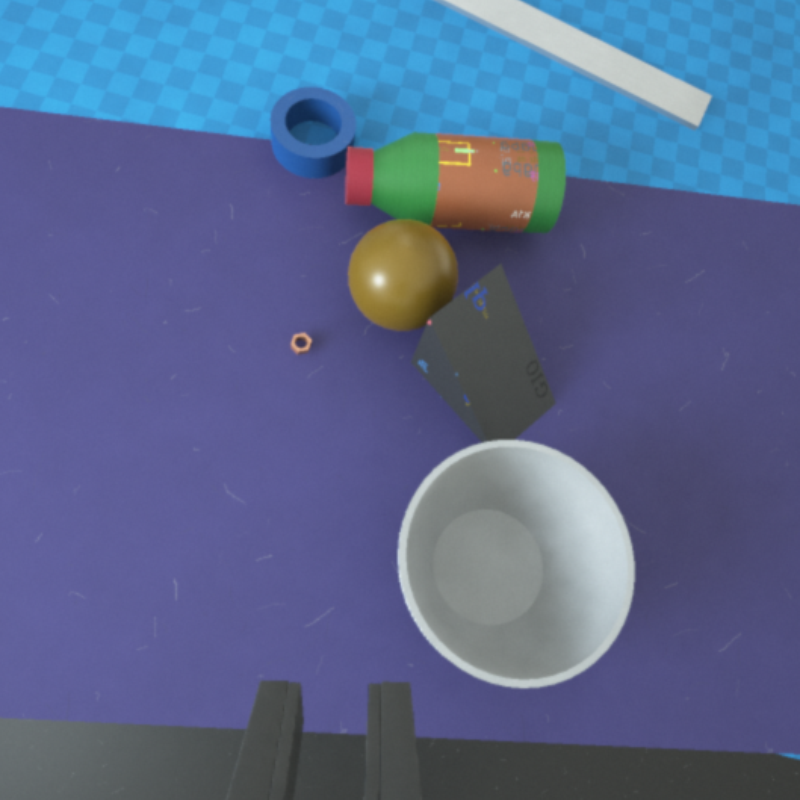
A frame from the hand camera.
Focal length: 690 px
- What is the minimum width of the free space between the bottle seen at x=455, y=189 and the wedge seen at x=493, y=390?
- 4.3 cm
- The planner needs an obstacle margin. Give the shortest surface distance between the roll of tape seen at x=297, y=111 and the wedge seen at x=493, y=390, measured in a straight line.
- 11.6 cm
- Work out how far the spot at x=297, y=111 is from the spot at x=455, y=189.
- 11.3 cm
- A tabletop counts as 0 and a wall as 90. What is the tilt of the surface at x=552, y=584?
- 54 degrees
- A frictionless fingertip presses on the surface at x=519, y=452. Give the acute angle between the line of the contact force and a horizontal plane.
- 11 degrees
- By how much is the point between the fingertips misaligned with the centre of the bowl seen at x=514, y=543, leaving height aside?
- 9.2 cm
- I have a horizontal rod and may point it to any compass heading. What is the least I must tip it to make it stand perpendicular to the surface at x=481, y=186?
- 51 degrees
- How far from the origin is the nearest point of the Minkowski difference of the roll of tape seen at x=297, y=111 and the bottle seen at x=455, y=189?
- 0.7 cm
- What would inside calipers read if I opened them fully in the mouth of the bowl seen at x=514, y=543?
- 9.6 cm
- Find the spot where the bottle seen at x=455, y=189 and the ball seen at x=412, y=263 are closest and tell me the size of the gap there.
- 0.9 cm
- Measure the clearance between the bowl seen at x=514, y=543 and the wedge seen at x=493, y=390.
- 2.4 cm
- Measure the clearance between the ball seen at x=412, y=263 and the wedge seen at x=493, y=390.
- 0.5 cm
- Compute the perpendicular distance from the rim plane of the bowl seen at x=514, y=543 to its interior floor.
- 4.9 cm
